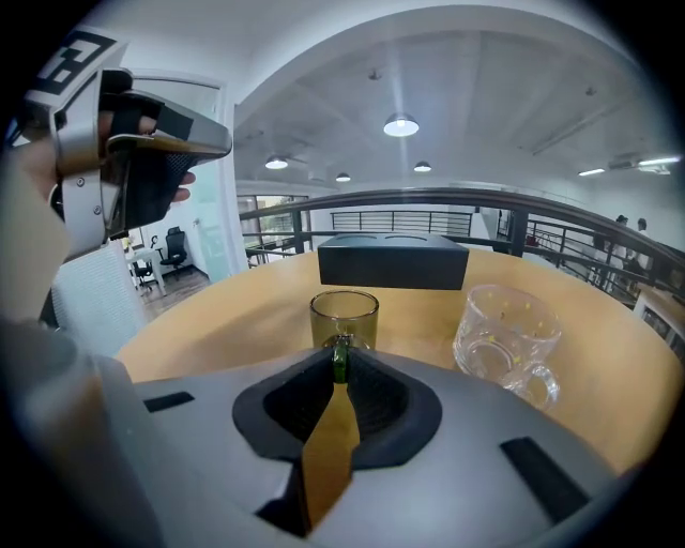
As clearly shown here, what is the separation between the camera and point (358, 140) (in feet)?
13.625

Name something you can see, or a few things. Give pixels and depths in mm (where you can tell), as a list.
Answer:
- dark teal tray (393,262): 237 mm
- clear glass mug (505,331)
- small green-tinted glass cup (343,318)

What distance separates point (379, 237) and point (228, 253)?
1567 mm

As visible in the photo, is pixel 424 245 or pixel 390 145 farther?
pixel 390 145

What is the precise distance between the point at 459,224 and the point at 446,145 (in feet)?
8.491

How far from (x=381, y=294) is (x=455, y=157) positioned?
20.046ft

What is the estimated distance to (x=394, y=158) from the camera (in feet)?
15.424

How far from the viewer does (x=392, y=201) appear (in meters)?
0.746

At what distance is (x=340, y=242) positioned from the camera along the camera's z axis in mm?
279

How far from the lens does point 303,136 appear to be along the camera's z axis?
11.946ft

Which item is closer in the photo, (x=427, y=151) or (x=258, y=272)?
(x=258, y=272)

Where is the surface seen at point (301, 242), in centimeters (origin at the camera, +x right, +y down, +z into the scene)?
(-31.1, -22.2, 121.5)

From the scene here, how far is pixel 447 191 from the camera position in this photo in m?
0.600

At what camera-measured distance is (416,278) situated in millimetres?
239

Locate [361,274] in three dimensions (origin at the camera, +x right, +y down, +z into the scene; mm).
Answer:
(31, 5, 256)

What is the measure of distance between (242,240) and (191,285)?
2.019 metres

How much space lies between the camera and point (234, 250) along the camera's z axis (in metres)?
1.400

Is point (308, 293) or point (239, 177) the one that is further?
point (239, 177)
